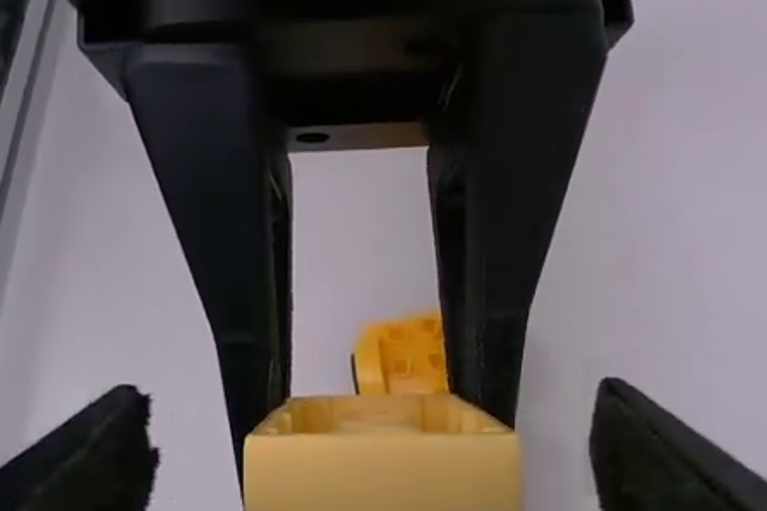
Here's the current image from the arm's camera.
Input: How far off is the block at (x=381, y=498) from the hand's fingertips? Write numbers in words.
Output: two centimetres
